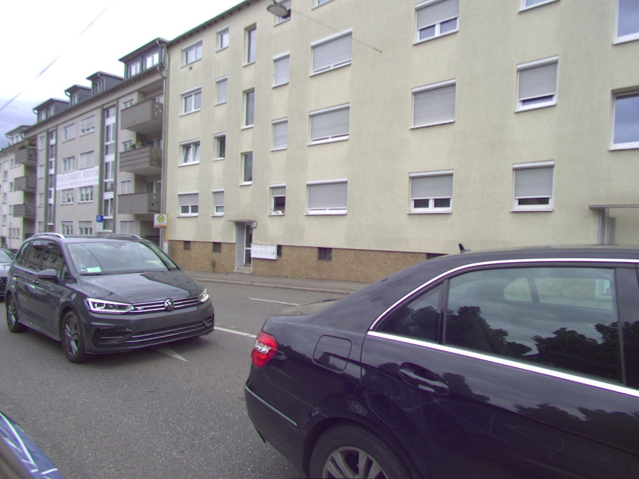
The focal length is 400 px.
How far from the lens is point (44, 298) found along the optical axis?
18.7ft

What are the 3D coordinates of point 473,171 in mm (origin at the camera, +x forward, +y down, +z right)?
(12427, -2087, 4859)

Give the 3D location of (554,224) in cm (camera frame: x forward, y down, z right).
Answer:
(1094, -40, 658)

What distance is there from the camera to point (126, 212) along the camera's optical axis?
2607 centimetres

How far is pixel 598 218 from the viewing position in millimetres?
10266

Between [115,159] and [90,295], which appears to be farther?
[115,159]

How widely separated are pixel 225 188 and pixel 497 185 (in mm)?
13697

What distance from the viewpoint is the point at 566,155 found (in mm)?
10760

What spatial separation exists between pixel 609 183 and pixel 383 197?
682cm

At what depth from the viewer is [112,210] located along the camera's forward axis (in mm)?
29449

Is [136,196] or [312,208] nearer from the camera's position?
[312,208]

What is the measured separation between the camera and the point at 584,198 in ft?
34.3

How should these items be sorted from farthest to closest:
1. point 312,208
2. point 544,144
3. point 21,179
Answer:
1. point 21,179
2. point 312,208
3. point 544,144

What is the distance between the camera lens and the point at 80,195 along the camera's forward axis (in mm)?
34278

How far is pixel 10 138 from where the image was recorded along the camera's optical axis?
49912mm

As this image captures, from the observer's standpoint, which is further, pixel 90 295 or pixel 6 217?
pixel 6 217

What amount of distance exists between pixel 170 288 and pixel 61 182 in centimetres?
3840

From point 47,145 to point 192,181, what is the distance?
2595 cm

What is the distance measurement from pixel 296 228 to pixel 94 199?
2246cm

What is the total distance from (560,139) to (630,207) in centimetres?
252

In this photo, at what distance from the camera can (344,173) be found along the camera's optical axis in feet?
51.8

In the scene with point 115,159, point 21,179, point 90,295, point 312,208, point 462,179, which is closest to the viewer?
point 90,295

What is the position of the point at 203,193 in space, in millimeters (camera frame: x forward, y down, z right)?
(22167, -2439, -6395)
